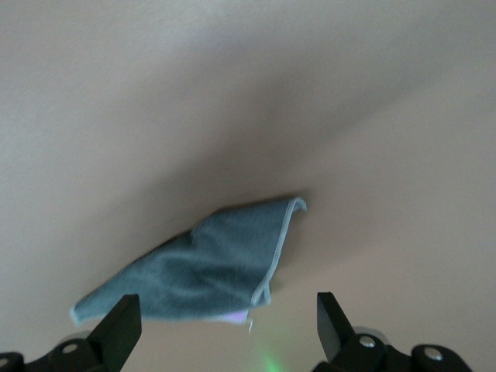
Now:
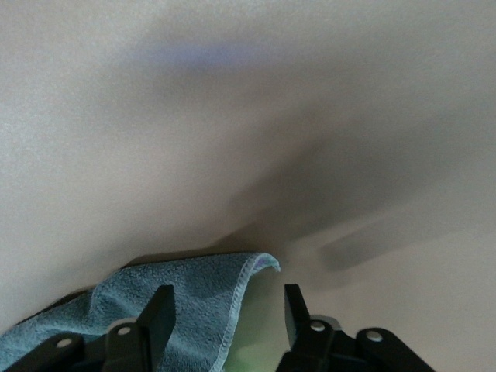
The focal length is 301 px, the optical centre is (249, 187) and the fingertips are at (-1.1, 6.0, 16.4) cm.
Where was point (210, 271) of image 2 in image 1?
[268, 211]
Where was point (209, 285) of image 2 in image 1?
[267, 219]
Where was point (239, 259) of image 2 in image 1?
[284, 202]
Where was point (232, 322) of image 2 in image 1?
[280, 241]
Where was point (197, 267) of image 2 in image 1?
[259, 209]
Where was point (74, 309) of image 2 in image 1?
[181, 243]
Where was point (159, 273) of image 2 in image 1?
[236, 215]
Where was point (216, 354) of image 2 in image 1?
[272, 262]
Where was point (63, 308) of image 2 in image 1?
[173, 243]
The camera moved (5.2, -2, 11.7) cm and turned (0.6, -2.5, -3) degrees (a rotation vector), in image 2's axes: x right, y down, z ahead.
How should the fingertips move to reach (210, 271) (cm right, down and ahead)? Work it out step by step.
Match in image 1: (268, 211)
Lens distortion: small
Corrected for the turn = (268, 211) rotated by (-0.6, 2.5, 3) degrees = (280, 216)
Disparity in x = 280 - 210 = 70 px
Pixels from centre = 280 - 249 = 31 px
Depth = (focal length * move right - pixels from centre * move ahead) / disparity = (301 * 5.2 - 31 * 11.7) / 70 = (1565.2 - 362.7) / 70 = 1202.5 / 70 = 17.2 cm
Right of the camera = (x - centre x) * depth / focal length = (210 - 249) * 17.2 / 301 = -2.2 cm
Down from the camera = (y - centre y) * depth / focal length = (271 - 187) * 17.2 / 301 = 4.8 cm
From the fingertips = (right, down, depth) - fingertips = (-2.2, 4.8, 17.2) - (-1.1, 6.0, 16.4) = (-1.1, -1.2, 0.8) cm
Between the fingers? maybe
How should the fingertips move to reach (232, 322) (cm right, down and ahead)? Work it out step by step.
Match in image 1: (280, 241)
Lens distortion: small
Corrected for the turn = (280, 241) rotated by (-0.6, 2.5, 3) degrees = (290, 246)
Disparity in y = 246 - 322 = -76 px
Pixels from centre = 246 - 187 = 59 px
Depth = (focal length * move down - pixels from centre * move ahead) / disparity = (301 * (-2) - 59 * 11.7) / (-76) = (-602 - 690.3) / (-76) = -1292.3 / (-76) = 17.0 cm
Right of the camera = (x - centre x) * depth / focal length = (232 - 249) * 17.0 / 301 = -1.0 cm
Down from the camera = (y - centre y) * depth / focal length = (322 - 187) * 17.0 / 301 = 7.6 cm
From the fingertips = (right, down, depth) - fingertips = (-1.0, 7.6, 17.0) - (-1.1, 6.0, 16.4) = (0.1, 1.6, 0.6) cm
Between the fingers? no
